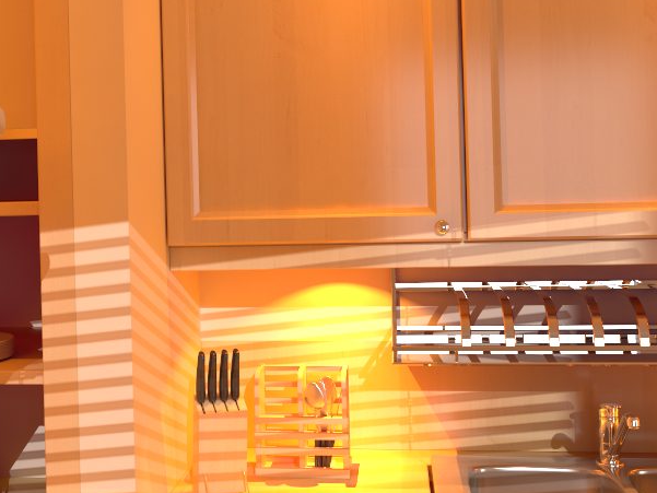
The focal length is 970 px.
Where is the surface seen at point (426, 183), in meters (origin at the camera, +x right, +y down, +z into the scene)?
(0.19, -0.13, 1.92)

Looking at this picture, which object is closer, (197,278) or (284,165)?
(284,165)

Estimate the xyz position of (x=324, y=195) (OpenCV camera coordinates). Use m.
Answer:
(-0.01, -0.10, 1.94)

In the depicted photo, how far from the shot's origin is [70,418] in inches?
67.6

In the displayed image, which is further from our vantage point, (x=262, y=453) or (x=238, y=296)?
(x=238, y=296)

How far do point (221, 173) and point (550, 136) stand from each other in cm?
65

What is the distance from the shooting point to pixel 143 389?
1.78 meters

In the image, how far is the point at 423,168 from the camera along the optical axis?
192 centimetres

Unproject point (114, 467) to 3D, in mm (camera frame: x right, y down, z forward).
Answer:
(-379, 390, 1718)

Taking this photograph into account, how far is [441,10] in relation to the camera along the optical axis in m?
1.89

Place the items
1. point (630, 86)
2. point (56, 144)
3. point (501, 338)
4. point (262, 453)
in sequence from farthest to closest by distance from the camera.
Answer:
point (501, 338), point (262, 453), point (630, 86), point (56, 144)

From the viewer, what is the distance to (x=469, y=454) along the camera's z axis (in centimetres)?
225

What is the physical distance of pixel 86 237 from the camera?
1695mm

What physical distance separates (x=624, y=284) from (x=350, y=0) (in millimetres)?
891

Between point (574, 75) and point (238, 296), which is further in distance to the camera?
point (238, 296)

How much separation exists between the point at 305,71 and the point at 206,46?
0.21 meters

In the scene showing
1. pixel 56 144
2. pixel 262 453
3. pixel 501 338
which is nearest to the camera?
pixel 56 144

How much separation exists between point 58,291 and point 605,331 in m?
1.22

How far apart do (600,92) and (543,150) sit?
153 millimetres

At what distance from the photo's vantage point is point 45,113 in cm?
169

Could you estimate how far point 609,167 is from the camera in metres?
1.90

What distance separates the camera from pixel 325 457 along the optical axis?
209cm

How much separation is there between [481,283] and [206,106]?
0.76 m
